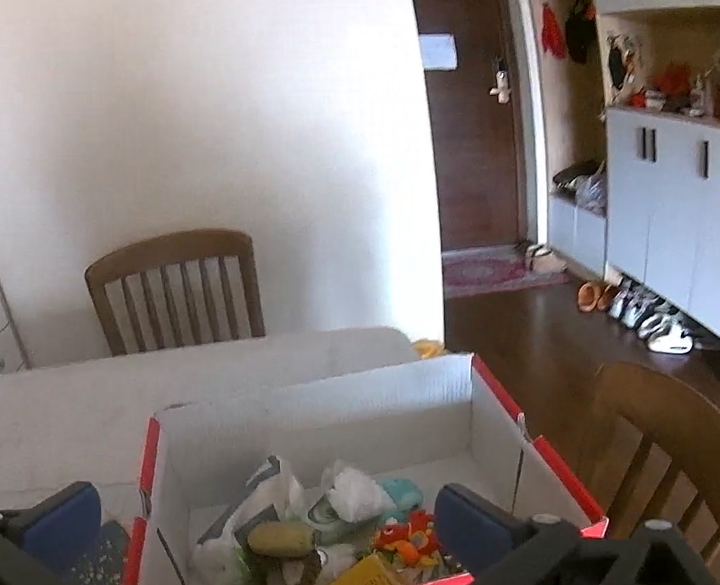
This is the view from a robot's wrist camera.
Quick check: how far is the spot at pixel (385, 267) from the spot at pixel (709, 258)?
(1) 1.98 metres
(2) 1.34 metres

2

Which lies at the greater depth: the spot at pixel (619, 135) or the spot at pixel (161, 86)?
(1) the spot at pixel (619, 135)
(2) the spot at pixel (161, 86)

1

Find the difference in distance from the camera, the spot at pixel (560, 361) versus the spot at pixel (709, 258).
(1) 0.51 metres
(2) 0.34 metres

2

